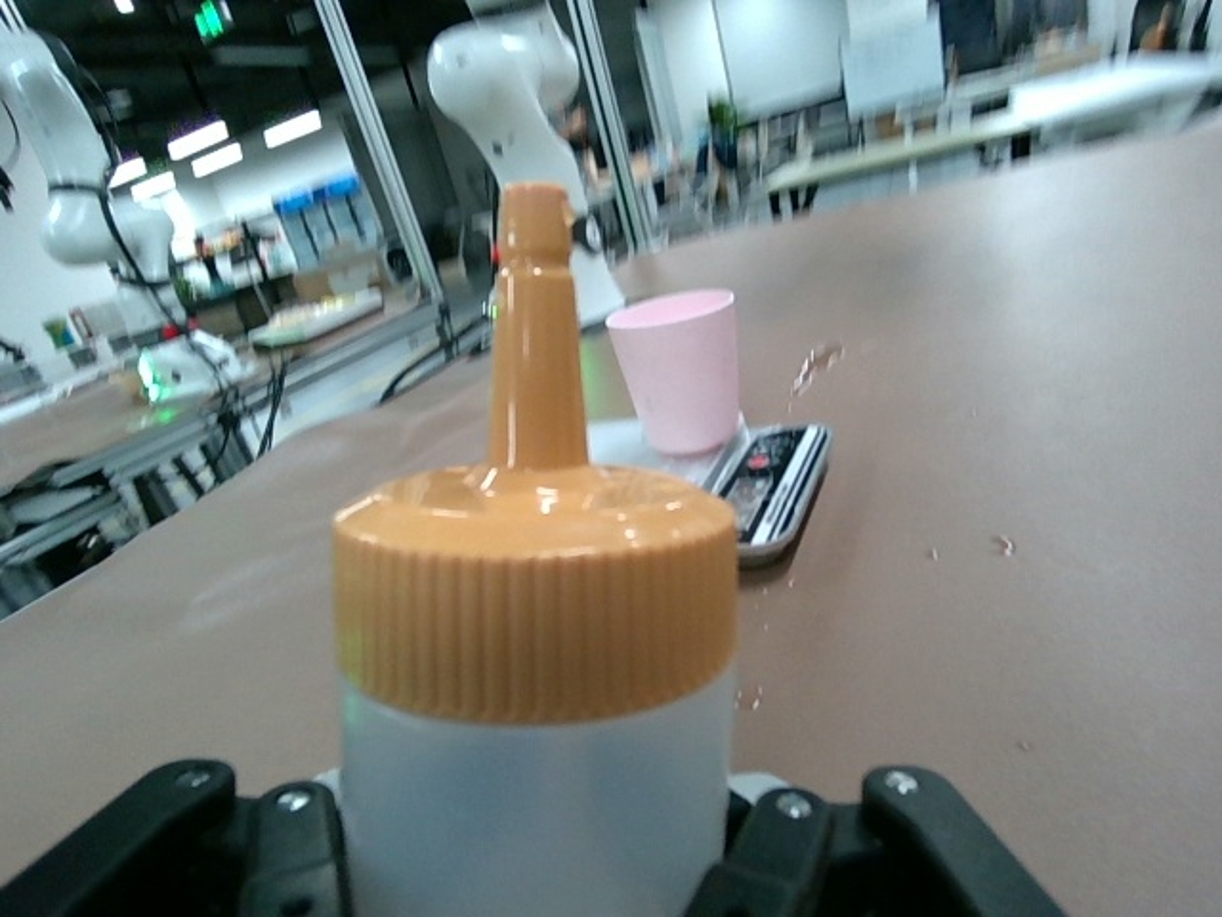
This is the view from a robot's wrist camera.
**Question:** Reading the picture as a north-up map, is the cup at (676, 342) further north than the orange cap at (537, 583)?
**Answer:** yes

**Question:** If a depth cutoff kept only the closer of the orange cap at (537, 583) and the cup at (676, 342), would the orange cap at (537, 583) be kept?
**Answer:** yes

